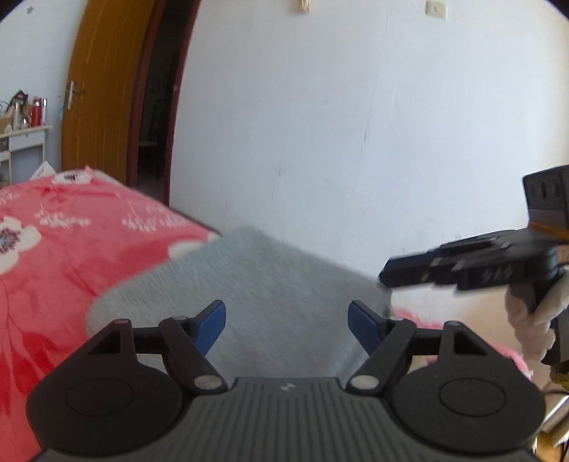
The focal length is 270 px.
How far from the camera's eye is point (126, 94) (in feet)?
6.01

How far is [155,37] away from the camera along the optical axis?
182.8 cm

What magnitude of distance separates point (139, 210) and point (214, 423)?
0.59 metres

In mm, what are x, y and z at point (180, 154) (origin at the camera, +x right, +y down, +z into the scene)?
(-727, -595, 1654)

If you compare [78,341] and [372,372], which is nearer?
[372,372]

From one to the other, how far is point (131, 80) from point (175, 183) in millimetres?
1268

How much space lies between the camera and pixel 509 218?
79.2cm

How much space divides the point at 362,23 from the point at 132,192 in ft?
3.64

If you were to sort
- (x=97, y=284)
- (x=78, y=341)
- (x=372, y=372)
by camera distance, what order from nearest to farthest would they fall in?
(x=372, y=372) → (x=78, y=341) → (x=97, y=284)

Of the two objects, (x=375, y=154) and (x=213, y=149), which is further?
(x=213, y=149)

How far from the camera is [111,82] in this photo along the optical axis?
5.200 ft

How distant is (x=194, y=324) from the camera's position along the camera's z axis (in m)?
0.10

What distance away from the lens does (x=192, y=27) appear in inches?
50.76

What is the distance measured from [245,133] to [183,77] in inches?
29.16

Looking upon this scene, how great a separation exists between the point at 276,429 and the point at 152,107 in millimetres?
2997

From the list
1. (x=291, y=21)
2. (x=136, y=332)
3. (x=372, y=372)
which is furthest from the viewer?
(x=291, y=21)

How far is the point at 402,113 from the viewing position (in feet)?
2.95

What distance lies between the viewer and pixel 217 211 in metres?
1.57

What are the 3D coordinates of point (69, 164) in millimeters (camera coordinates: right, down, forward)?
(-1653, -587, 1462)

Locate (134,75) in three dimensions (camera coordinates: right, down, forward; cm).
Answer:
(-142.2, -155.8, 183.3)

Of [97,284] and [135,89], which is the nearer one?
[97,284]

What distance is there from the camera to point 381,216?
1083 millimetres

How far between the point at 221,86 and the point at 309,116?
2.034ft
